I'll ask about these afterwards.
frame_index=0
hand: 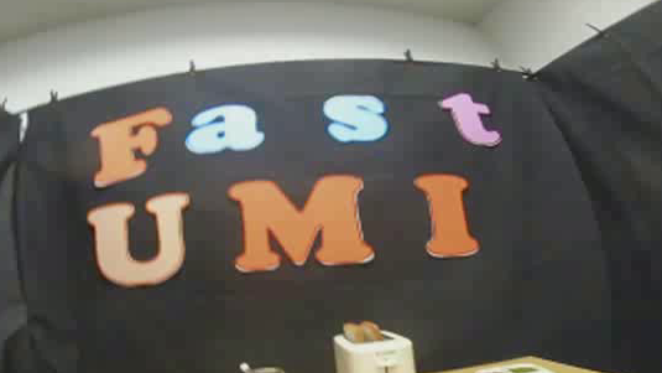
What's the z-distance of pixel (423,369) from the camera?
83.5 cm
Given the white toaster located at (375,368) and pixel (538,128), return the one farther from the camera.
pixel (538,128)
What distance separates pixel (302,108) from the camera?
104.2 cm
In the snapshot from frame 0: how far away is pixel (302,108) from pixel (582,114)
83.1 cm
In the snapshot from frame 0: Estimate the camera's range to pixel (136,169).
95.4 cm
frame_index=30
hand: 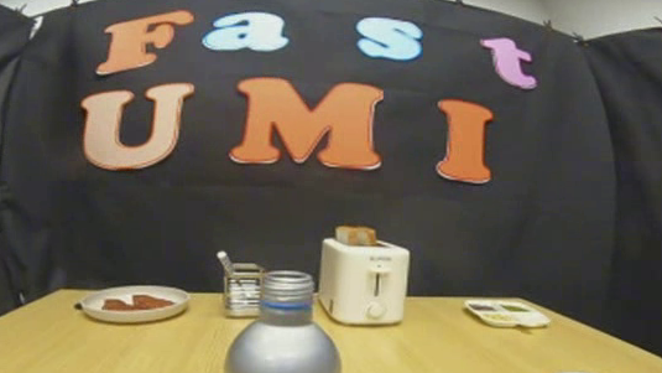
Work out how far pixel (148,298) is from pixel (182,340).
22.9 cm
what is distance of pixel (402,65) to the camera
91.6 cm
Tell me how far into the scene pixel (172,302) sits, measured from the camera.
64.8 cm
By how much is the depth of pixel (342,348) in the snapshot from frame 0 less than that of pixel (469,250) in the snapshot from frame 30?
20.4 cm
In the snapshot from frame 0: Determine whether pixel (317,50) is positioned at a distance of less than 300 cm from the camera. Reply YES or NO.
YES
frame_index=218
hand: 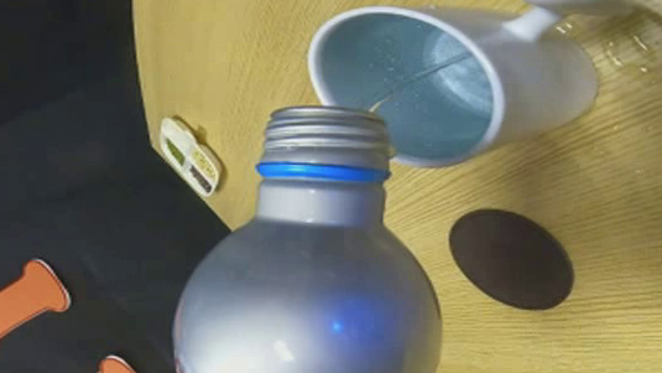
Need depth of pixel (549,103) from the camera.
12.9 cm
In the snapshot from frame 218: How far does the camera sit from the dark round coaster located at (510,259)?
23.2 cm
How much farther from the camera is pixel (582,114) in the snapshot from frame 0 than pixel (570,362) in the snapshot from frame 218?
84.5 cm
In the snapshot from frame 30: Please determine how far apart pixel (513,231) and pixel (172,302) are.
76.5 cm
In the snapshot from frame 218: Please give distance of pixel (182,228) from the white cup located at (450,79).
61.4 cm
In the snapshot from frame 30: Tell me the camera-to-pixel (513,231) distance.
89.1 cm
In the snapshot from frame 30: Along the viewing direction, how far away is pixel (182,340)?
47.7 cm
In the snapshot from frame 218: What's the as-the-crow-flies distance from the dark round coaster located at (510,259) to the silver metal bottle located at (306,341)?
20.3 cm
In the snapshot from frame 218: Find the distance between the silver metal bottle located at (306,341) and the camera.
6.6 cm
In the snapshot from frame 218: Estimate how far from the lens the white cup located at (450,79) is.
17.5 cm
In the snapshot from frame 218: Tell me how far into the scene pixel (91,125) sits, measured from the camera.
65.5 cm
